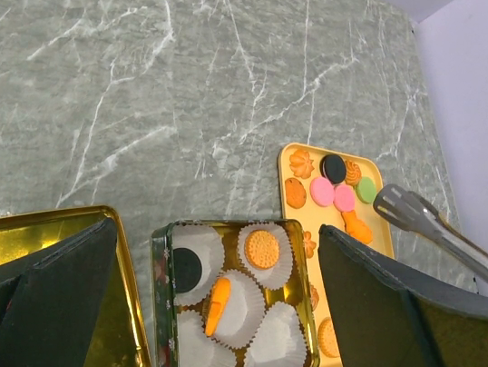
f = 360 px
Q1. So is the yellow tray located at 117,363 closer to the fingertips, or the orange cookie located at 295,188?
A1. yellow tray

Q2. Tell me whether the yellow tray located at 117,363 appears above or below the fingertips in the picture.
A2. below

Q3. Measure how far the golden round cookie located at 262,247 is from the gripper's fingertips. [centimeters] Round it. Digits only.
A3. 29

